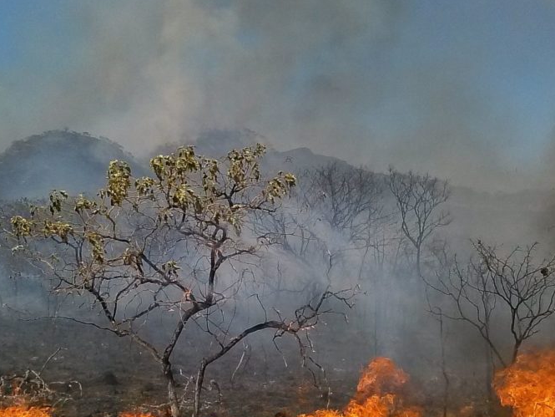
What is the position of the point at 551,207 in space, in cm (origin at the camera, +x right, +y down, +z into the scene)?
(1729, -7, 3334)

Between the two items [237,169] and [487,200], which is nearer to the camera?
[237,169]

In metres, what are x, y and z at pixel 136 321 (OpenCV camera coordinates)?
(-8.70, 6.92, 32.65)

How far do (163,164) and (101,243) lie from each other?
7.56 ft

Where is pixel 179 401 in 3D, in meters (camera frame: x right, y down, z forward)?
(-3.19, 6.28, 17.38)

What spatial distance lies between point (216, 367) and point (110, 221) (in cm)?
1360

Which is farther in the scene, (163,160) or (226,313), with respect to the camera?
(226,313)

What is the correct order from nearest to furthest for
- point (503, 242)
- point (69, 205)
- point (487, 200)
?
point (69, 205), point (503, 242), point (487, 200)

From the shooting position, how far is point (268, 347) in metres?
28.5

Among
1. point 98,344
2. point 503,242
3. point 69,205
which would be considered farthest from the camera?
point 503,242

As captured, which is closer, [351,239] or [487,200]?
[351,239]

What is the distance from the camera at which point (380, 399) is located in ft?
60.1

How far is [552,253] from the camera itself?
2689 centimetres

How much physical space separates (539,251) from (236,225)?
23494mm

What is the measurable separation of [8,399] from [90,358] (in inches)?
259

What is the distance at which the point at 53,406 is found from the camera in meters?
17.8

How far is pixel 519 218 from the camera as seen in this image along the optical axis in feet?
128

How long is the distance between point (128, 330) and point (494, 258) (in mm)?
14016

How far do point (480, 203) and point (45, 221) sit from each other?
38312 mm

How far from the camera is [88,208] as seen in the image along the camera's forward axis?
38.1 feet

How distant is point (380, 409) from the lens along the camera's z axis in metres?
17.3

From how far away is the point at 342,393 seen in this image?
2013 cm

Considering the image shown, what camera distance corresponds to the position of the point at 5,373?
2243 centimetres
